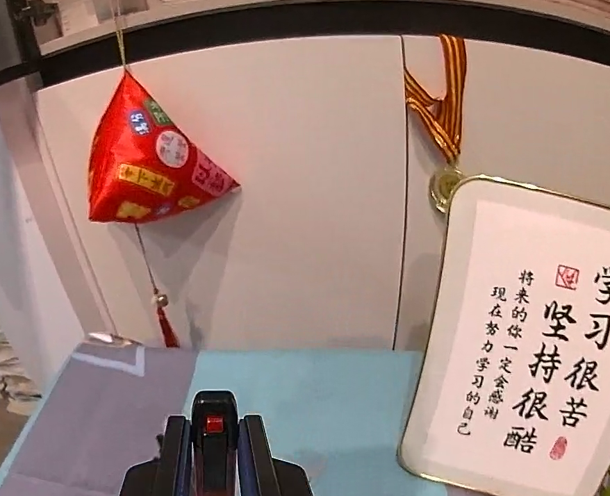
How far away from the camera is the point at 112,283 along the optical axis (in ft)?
2.29

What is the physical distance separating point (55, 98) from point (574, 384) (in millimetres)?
698

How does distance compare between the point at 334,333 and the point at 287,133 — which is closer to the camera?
the point at 287,133

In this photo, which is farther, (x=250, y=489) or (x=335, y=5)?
(x=335, y=5)

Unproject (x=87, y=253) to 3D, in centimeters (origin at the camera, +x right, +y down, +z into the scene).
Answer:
(-37.1, 0.2, 66.9)

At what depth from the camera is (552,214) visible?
0.27 metres

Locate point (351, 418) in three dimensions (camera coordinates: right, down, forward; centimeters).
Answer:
(4.8, 15.7, 37.9)

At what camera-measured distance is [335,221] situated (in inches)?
23.79

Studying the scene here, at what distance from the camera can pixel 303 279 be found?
0.66 meters

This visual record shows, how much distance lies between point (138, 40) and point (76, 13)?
16.2 centimetres

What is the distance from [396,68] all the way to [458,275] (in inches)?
11.89

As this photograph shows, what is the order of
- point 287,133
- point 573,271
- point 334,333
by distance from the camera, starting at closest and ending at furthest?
1. point 573,271
2. point 287,133
3. point 334,333

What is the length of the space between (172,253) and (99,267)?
0.15 meters

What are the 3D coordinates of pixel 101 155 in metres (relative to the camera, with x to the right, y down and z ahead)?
(-0.230, -0.115, 0.451)

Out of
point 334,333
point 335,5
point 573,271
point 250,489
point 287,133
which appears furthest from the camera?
point 334,333

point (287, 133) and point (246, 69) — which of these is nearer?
point (246, 69)

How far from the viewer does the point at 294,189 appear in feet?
1.92

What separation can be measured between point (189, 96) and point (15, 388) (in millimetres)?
978

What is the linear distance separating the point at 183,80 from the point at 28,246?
369mm

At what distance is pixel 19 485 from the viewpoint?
0.966 ft

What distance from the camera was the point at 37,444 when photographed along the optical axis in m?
0.34

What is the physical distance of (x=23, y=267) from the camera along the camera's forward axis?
0.62 m

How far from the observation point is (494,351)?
0.29 meters
